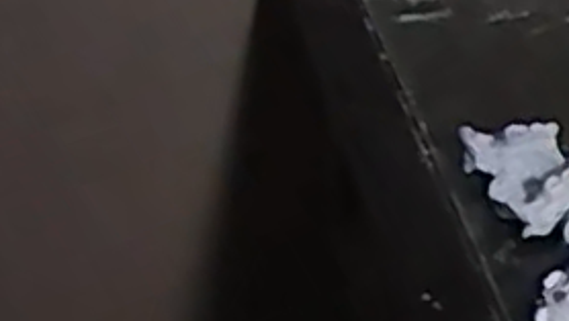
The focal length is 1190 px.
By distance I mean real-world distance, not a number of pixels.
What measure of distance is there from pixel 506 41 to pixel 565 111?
56 millimetres

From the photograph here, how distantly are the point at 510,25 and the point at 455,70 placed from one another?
0.047m

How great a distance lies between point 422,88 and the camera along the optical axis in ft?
2.268

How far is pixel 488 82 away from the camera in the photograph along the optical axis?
0.696 m

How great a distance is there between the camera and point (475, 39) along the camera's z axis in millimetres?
711

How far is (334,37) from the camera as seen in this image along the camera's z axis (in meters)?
0.761

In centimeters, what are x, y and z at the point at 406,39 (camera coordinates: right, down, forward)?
(7.4, -7.3, 71.5)

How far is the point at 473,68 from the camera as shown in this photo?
2.295ft

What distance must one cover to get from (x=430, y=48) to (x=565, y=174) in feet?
0.547

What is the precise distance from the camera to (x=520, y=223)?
0.562 meters

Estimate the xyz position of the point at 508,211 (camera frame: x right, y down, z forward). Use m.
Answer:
(0.109, 0.025, 0.571)

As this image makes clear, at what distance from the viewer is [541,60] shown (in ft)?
2.269

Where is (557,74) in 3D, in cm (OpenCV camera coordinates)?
(15.9, -5.0, 68.2)

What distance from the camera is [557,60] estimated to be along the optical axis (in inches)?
26.80

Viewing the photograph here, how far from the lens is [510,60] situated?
2.286 ft
